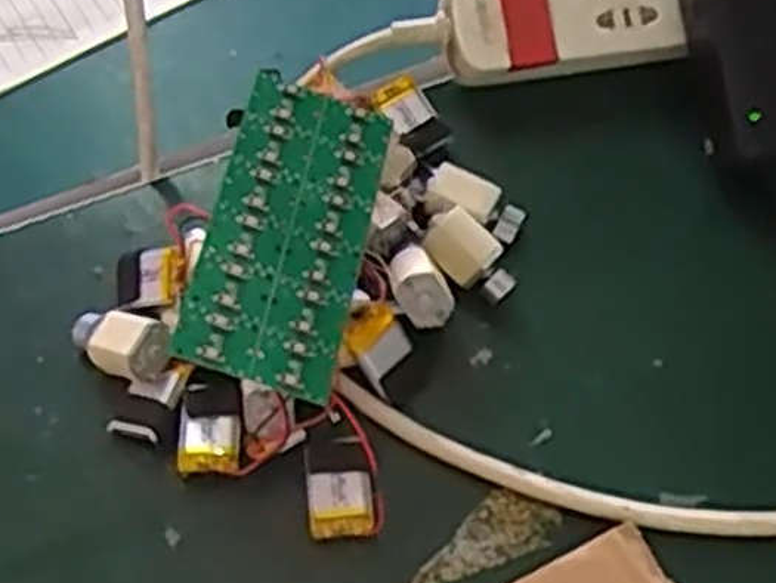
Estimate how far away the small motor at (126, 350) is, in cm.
38.4
